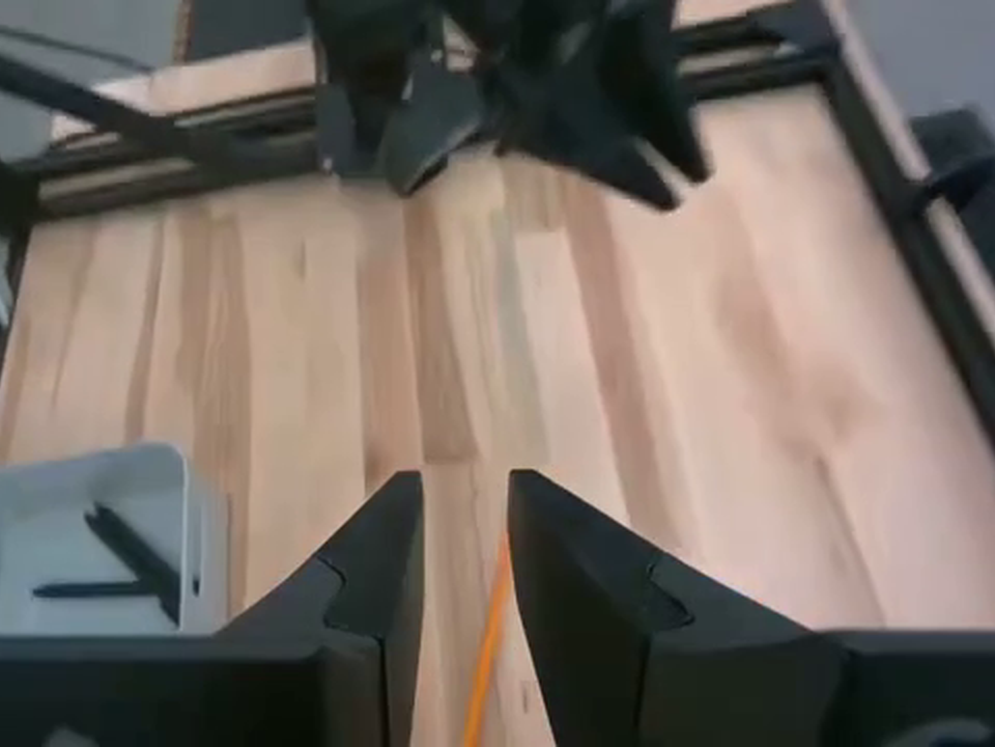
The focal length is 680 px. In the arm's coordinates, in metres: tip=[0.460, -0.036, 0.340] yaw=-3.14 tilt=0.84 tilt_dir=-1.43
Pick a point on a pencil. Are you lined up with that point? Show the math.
Pencil: at (484, 652)
Where the gripper would land, going straight down: (507, 660)
Gap right in the image ≈ -0.014 m
Gap up in the image ≈ 0.004 m
Image right, in the arm's axes = (cos(yaw), sin(yaw)) = (cos(-3.14), sin(-3.14)) = (-1.000, -0.002)
Image up, in the arm's axes = (-sin(yaw), cos(yaw)) = (0.002, -1.000)
Move = gap right · image right + gap up · image up = -0.014 · (-1.000, -0.002) + 0.004 · (0.002, -1.000) = (0.014, -0.004) m
Goal = tip + move = (0.460, -0.036) + (0.014, -0.004) = (0.474, -0.040) m
Length of the move = √(0.014² + (-0.004)²) = 0.015 m
Lined up (within 0.02 m)? 0.015 < 0.02, so yes
